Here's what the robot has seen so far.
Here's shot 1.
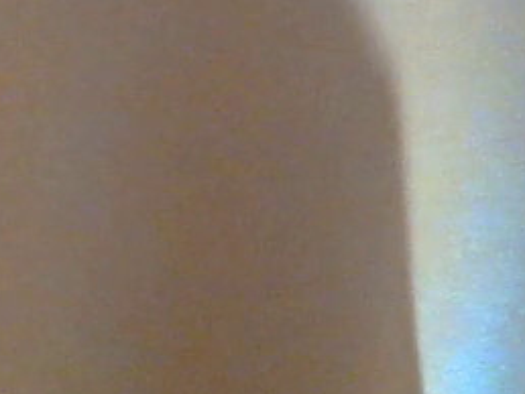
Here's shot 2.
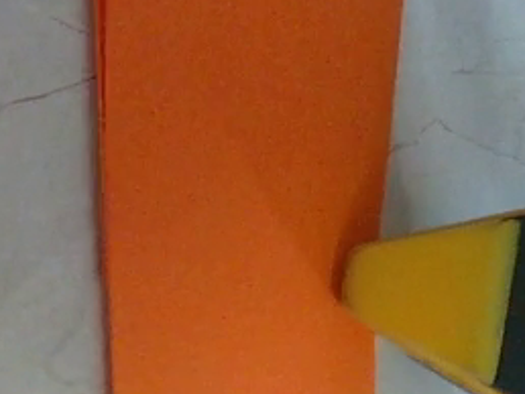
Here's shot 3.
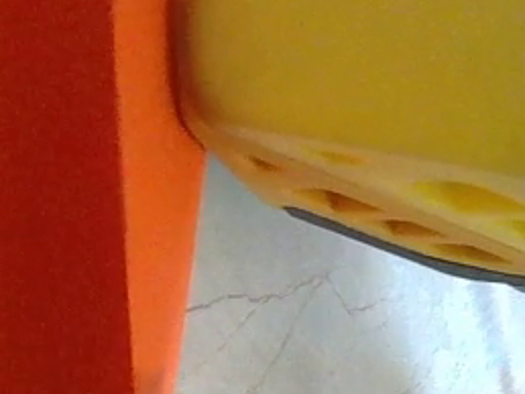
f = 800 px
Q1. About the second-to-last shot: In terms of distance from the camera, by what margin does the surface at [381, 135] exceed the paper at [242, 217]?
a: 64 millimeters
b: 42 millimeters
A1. b

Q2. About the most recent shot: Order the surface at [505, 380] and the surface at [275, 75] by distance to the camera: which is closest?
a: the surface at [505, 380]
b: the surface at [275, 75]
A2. b

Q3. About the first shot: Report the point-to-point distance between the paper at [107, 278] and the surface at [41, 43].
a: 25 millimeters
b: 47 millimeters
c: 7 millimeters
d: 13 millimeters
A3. a

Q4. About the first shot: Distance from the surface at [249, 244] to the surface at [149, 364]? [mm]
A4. 17 millimeters

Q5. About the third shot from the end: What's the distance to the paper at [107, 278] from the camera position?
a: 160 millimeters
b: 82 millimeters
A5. b

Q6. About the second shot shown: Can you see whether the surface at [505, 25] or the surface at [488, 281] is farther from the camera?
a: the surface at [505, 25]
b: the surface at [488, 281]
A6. a

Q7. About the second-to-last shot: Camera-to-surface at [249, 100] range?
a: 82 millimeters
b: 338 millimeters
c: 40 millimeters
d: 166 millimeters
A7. d

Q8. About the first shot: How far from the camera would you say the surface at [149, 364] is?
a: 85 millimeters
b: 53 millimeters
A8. a

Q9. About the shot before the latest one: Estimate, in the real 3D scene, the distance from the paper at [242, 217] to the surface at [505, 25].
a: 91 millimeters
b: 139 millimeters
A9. b

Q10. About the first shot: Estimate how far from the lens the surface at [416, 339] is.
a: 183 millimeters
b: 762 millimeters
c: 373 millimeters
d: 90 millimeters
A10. d

